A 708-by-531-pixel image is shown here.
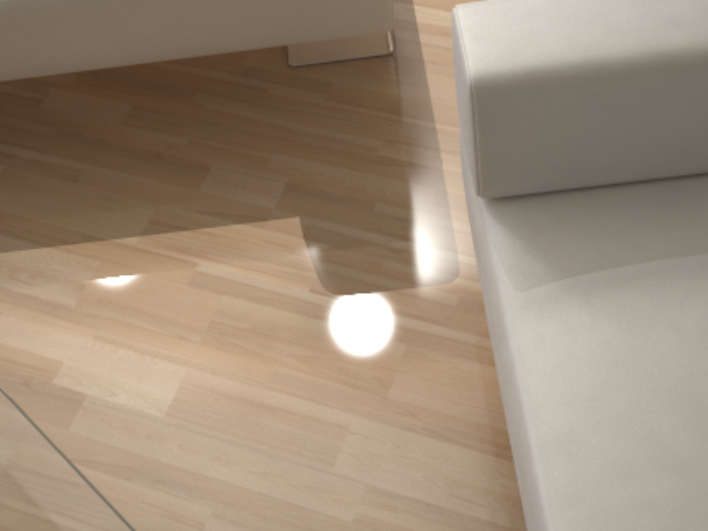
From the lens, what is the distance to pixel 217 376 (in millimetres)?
2267

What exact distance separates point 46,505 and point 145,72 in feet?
3.42

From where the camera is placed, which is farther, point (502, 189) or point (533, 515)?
point (502, 189)

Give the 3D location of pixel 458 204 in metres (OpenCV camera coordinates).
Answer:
(0.17, -0.10, 2.43)

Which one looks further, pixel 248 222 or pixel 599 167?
pixel 248 222

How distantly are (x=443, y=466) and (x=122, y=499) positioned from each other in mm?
466

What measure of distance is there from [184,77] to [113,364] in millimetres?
627

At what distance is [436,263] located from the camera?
236 centimetres

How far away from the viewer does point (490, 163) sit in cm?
188

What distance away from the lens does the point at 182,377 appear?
2271 mm

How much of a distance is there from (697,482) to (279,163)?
1.07 m

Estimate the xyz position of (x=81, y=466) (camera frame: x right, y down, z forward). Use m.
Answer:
(-0.41, 0.29, 2.19)

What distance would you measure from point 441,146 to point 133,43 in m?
0.56

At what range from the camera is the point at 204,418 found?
2.22m

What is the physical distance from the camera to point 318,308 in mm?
2326

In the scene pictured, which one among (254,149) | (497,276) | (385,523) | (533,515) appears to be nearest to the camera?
(533,515)

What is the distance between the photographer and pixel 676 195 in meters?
1.90

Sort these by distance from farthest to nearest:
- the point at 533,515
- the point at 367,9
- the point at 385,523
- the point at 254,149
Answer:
1. the point at 254,149
2. the point at 367,9
3. the point at 385,523
4. the point at 533,515

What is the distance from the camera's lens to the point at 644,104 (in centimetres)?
183

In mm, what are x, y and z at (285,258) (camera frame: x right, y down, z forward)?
(-112, -13, 2392)

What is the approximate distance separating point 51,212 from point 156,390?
1.40 ft

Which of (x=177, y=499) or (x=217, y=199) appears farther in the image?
(x=217, y=199)

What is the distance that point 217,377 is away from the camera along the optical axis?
226 cm
